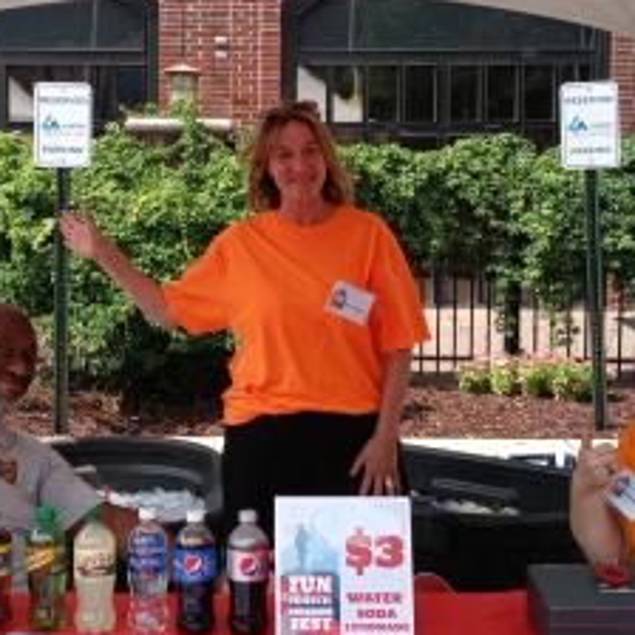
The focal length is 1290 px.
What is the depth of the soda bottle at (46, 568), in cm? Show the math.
Edge pixels: (46, 506), (46, 632)
True size ≈ 25.4 cm
Apparent size = 632 − 506 = 126 px
Distance from the camera = focal length × true size / apparent size = 1290 × 25.4 / 126 = 260.0 cm
